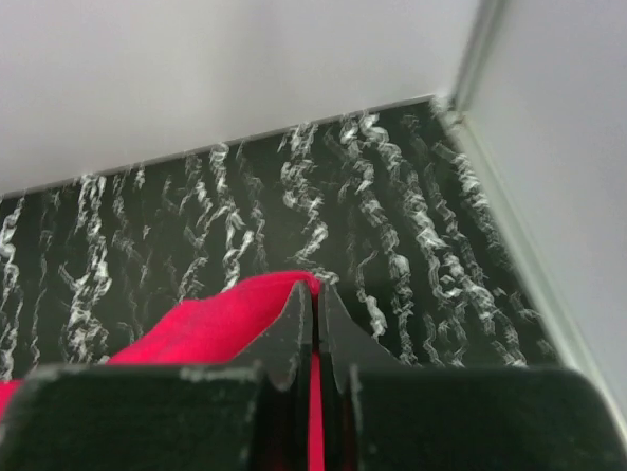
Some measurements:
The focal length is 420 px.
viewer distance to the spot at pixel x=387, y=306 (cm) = 55.0
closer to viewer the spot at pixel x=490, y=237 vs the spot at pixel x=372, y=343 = spot at pixel x=372, y=343
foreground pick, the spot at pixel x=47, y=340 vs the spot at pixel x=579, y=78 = spot at pixel x=579, y=78
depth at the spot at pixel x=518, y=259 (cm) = 56.3
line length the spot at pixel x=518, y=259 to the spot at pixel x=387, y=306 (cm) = 19.4
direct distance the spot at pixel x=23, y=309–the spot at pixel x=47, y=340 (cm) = 6.5
